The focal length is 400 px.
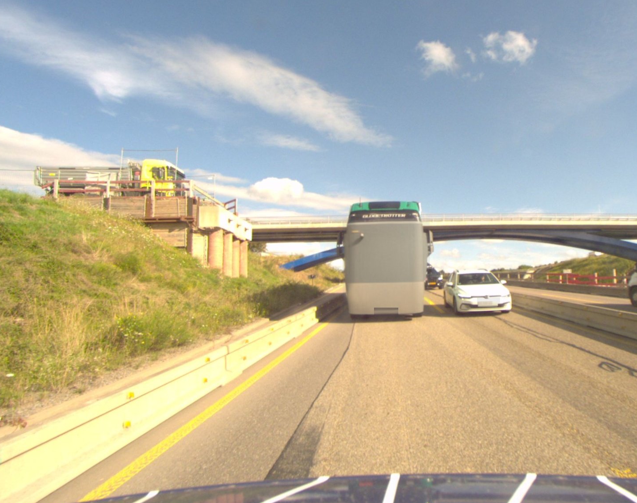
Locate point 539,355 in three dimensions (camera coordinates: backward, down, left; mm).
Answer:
(-6746, 1919, -4119)

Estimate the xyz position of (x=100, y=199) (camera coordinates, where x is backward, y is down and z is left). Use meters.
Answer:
(-27.20, -3.02, 12.44)

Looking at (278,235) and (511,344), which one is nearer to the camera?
(511,344)

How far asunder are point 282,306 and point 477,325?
8.64 metres

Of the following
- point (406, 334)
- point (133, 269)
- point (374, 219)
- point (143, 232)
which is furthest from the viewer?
point (143, 232)

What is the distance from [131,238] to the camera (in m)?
22.7

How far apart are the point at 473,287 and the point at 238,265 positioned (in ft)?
62.4

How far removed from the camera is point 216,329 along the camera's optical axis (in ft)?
35.8

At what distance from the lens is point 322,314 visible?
538 inches

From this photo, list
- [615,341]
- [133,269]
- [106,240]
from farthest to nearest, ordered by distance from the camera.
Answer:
1. [106,240]
2. [133,269]
3. [615,341]

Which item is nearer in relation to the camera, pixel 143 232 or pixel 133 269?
pixel 133 269

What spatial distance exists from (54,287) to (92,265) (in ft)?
10.6

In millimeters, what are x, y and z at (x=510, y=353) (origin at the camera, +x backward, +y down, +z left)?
(-7052, 1950, -3700)

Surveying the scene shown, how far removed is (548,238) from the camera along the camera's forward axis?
180 feet

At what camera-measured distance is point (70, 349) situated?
25.1 feet

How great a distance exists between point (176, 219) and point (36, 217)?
25.3 ft

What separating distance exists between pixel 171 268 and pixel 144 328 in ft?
43.1

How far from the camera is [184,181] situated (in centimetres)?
2899

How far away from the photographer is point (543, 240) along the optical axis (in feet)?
182

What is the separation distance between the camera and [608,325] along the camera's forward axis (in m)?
7.70

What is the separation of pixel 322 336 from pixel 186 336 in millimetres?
3395

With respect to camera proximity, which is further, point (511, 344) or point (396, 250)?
point (396, 250)

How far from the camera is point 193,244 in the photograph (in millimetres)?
25908
